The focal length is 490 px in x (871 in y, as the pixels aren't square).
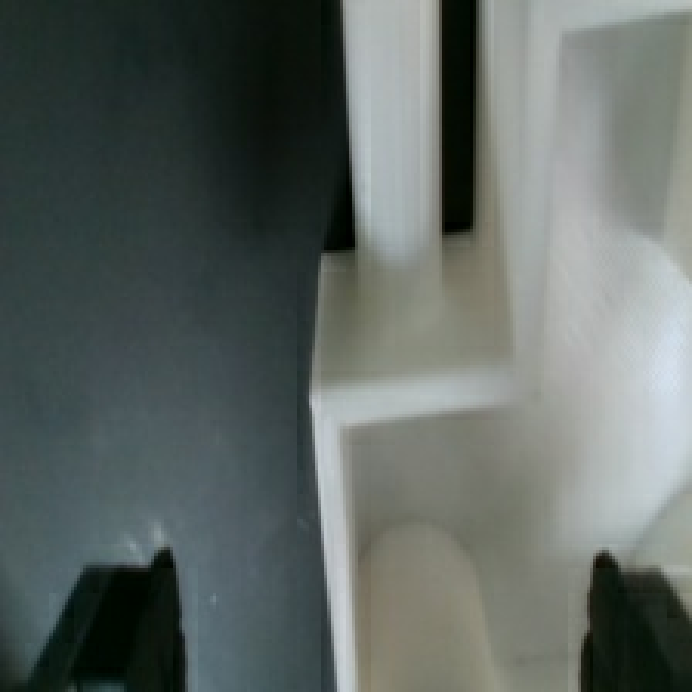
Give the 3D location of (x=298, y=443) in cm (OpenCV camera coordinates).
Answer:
(-1.2, 1.4, 11.4)

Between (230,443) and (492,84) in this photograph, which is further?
(230,443)

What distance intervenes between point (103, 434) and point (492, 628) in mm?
99

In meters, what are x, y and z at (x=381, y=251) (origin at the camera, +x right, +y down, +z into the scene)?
(0.005, -0.008, 0.080)

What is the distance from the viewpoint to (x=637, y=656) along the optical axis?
70mm

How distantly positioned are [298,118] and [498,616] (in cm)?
8.5

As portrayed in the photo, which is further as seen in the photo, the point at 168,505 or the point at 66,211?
the point at 168,505

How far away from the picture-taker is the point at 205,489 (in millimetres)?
118

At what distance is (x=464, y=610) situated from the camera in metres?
0.104

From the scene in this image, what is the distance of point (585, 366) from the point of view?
0.105 meters

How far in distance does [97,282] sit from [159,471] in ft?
0.095

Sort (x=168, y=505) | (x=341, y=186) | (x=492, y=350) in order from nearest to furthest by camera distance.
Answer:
(x=492, y=350) → (x=341, y=186) → (x=168, y=505)

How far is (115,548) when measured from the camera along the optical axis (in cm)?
12.3

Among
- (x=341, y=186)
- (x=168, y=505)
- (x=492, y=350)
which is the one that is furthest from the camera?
(x=168, y=505)

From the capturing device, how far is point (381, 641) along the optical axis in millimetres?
99

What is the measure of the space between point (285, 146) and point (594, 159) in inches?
2.33

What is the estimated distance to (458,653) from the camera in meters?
0.096

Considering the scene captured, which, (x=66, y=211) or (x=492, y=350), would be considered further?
(x=66, y=211)

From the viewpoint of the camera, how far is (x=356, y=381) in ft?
0.245

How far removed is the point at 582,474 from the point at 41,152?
0.121 metres

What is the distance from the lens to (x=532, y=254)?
71mm

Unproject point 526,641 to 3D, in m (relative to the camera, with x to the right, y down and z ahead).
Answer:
(0.045, 0.044, 0.126)
